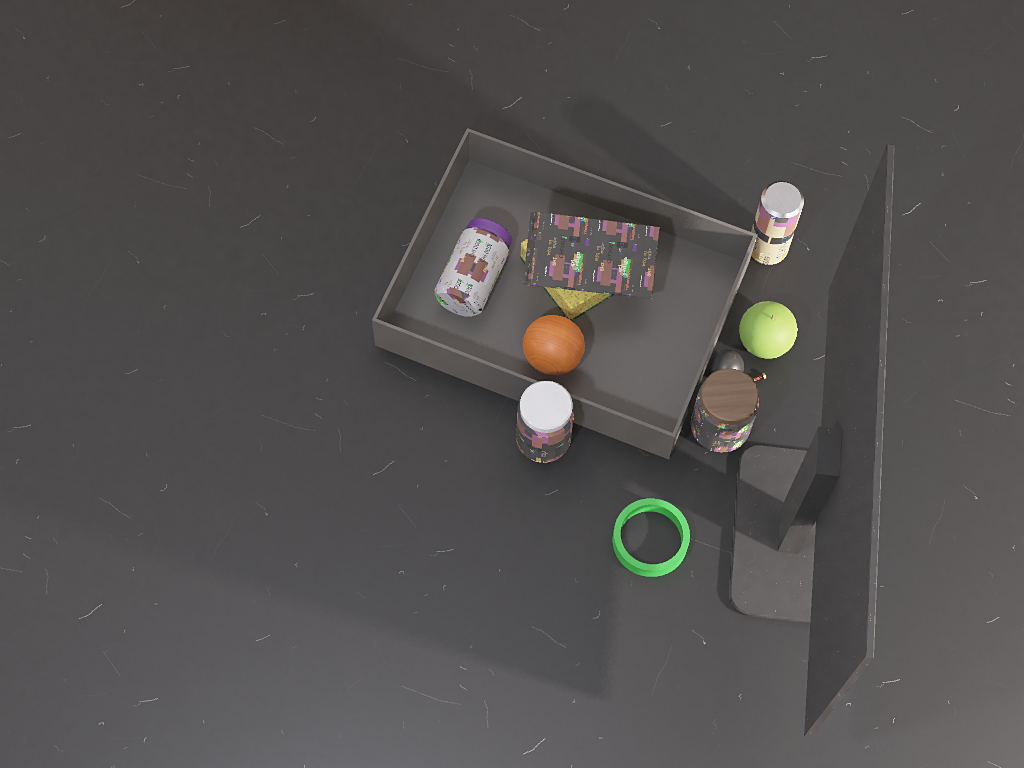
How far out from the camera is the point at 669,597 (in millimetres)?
2142

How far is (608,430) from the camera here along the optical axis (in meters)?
2.21

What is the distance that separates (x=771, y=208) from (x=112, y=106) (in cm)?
89.8

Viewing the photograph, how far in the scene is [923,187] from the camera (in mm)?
2372

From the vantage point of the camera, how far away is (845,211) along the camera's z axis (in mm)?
2356

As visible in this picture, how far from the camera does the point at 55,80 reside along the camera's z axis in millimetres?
2418

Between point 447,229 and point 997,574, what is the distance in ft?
2.69

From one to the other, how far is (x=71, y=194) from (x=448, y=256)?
0.51m

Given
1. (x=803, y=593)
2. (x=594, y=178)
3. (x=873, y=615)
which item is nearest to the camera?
(x=873, y=615)

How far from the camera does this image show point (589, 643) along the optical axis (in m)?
2.12

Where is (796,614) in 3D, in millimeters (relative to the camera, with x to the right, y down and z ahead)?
(340, 275, 2125)

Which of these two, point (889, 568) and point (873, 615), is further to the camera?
point (889, 568)

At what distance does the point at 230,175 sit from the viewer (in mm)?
2363

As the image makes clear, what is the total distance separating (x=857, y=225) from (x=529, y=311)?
0.47m

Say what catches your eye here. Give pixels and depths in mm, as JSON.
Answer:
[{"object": "jar", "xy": [725, 410], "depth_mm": 2128}, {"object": "box", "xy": [590, 255], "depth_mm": 2212}]

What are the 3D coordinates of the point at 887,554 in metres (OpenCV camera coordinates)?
(0.457, 0.208, 2.167)

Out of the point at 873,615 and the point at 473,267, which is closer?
the point at 873,615

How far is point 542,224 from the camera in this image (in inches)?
86.24
